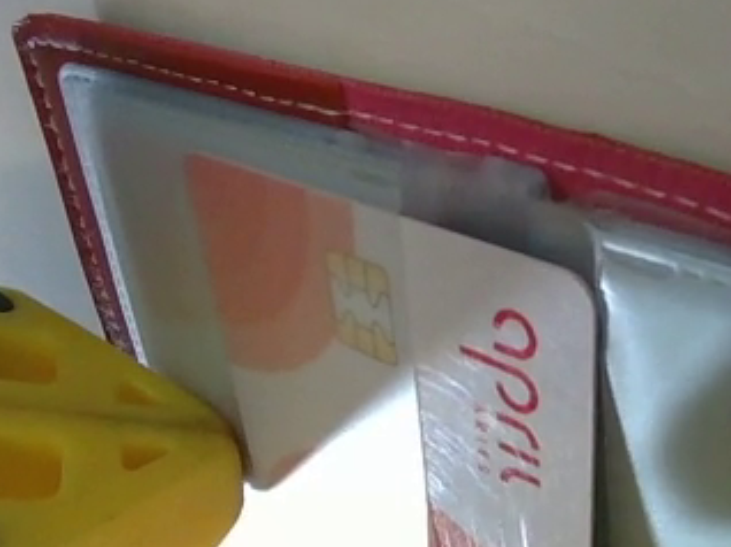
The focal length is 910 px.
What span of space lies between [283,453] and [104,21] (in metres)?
0.058

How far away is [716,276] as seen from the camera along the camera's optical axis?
0.063m

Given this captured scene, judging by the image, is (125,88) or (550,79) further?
(125,88)

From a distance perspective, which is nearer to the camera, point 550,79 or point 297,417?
point 550,79

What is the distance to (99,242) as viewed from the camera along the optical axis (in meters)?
0.132

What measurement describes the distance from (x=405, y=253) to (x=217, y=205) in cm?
2.9

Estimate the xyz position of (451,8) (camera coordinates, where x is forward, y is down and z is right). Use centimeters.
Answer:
(7.7, -2.2, 0.7)

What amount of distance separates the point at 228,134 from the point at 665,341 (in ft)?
0.169

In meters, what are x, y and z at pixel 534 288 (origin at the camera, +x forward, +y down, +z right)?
(0.074, 0.001, 0.014)

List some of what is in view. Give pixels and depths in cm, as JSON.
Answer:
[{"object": "pink-and-white credit card", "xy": [502, 465], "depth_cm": 8.4}]

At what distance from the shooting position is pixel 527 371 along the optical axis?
78 millimetres

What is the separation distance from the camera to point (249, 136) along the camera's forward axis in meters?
0.095

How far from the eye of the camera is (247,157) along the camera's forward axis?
0.097 m

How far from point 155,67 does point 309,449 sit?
0.157ft

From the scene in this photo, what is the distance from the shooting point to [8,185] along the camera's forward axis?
0.545 feet

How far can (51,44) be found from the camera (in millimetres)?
122

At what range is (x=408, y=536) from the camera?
0.335 ft

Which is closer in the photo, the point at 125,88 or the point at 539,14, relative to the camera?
the point at 539,14
